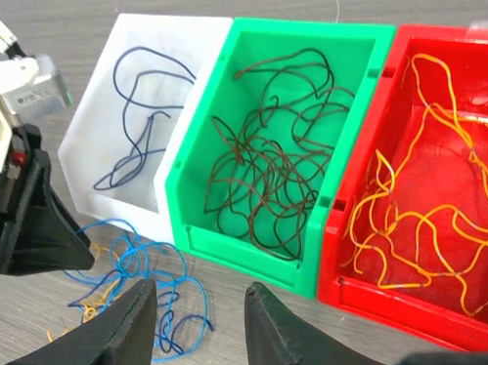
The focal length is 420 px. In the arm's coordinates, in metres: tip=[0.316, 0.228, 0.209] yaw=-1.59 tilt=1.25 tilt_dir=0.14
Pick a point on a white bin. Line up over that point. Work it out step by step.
White bin: pixel (186, 38)
Going straight down, the gripper lands at: (313, 341)
Gap right in the image ≈ -0.069 m
Gap up in the image ≈ 0.245 m
Image right, in the arm's axes = (cos(yaw), sin(yaw)) = (cos(-1.59), sin(-1.59)) = (-0.019, -1.000)
Image up, in the arm's axes = (-sin(yaw), cos(yaw)) = (1.000, -0.019)
Move = gap right × image right + gap up × image up = -0.069 × (-0.019, -1.000) + 0.245 × (1.000, -0.019) = (0.246, 0.064) m
New position = tip + move = (0.316, 0.228) + (0.246, 0.064) = (0.562, 0.292) m
Distance to move = √(0.246² + 0.064²) = 0.254 m
Lined up before moving (within 0.02 m)? 0.254 ≥ 0.02, so no
